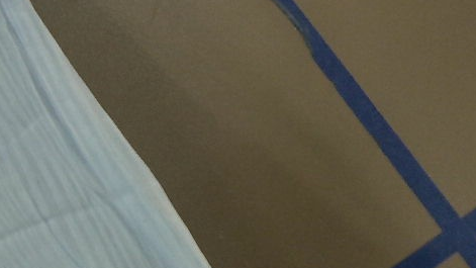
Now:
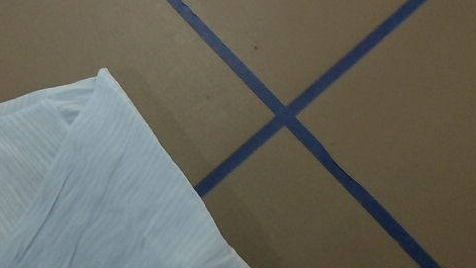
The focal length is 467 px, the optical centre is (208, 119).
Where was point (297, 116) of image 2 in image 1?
out of view
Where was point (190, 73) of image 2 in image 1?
out of view
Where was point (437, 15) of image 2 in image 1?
out of view
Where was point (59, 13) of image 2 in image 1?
out of view
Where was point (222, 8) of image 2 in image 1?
out of view
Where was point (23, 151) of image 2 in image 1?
out of view
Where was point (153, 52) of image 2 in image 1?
out of view
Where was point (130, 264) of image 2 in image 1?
out of view
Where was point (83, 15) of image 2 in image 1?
out of view
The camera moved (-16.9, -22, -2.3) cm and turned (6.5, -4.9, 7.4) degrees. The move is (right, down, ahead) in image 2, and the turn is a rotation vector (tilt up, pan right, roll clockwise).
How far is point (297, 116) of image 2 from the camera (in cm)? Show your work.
Match in image 1: out of view, so can't triangulate
Depth ≈ 34.9 cm
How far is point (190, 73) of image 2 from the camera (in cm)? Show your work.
Match in image 1: out of view, so can't triangulate
Depth ≈ 37.6 cm
